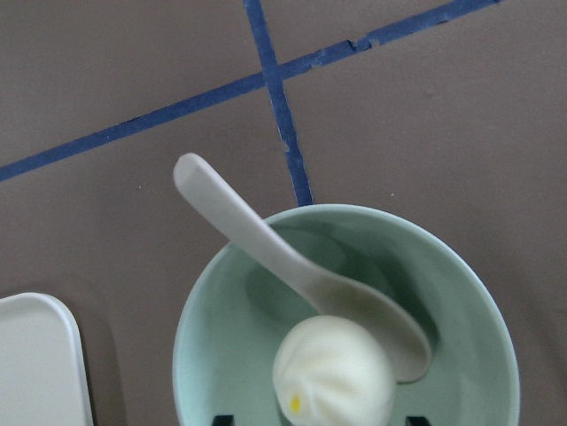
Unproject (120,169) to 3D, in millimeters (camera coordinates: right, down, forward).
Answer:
(-104, -27, 260)

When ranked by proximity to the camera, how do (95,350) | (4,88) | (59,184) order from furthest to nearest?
(4,88)
(59,184)
(95,350)

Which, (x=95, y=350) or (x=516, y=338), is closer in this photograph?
(x=516, y=338)

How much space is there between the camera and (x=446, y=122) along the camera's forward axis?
0.216 m

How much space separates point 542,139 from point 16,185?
0.321m

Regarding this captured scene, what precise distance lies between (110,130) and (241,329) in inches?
6.17

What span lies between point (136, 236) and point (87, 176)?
55 mm

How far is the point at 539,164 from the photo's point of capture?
203mm

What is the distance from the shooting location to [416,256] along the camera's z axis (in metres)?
0.173

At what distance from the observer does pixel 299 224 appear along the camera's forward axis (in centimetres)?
17.7

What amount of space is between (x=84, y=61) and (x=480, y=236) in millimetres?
269

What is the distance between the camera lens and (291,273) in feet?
0.601

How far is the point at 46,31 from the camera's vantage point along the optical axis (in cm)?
28.6

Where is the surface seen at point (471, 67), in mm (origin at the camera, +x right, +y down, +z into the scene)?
(99, -76, 216)

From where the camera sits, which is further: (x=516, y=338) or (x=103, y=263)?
(x=103, y=263)

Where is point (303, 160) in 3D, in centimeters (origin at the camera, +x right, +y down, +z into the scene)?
(1.1, -2.9, 23.2)

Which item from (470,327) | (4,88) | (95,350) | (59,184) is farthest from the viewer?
(4,88)

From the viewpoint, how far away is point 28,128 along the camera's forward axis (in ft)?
0.921

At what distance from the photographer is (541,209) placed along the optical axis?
0.201 metres

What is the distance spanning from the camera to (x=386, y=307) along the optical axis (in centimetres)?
19.3

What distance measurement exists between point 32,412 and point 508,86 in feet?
1.094

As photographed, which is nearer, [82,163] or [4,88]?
[82,163]

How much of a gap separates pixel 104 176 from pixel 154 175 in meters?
0.035
